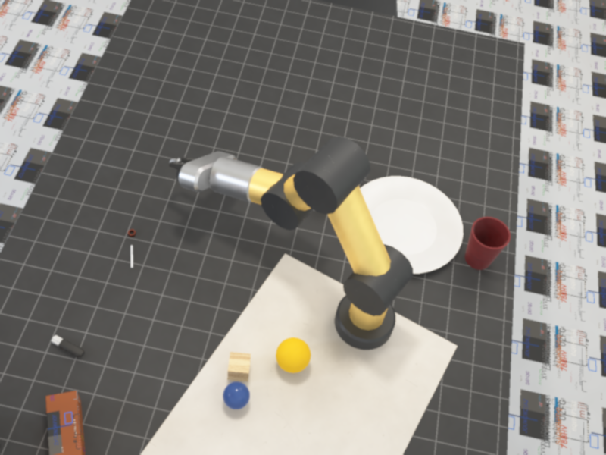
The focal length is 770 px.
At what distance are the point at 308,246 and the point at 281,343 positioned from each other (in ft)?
0.749

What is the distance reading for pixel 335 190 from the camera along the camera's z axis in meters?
1.055

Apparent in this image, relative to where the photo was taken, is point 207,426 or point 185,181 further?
point 185,181

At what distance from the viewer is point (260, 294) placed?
1341 millimetres

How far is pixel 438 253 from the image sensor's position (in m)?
1.413

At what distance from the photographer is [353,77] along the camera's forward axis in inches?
65.77

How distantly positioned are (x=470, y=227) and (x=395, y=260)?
0.338m

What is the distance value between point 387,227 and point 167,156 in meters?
0.445

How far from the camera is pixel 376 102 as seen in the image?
1634mm

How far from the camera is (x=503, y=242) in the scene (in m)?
1.378

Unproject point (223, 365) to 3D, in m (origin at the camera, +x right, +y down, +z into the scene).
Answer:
(-0.130, 0.225, 1.258)

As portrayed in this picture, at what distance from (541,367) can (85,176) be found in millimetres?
1285

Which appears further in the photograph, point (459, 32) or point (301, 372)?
point (459, 32)

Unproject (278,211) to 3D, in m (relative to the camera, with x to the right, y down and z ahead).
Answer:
(-0.040, -0.025, 1.248)

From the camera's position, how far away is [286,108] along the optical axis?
5.252 feet

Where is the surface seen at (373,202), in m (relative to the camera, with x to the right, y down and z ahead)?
(0.135, -0.047, 1.471)

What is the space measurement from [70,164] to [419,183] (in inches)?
26.27

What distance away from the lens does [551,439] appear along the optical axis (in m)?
1.935

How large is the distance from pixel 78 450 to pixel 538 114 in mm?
1975

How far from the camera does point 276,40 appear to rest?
1715 millimetres

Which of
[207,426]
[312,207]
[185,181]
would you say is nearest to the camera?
[312,207]

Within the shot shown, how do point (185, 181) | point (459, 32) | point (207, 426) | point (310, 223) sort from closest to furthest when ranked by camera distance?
point (207, 426)
point (185, 181)
point (310, 223)
point (459, 32)
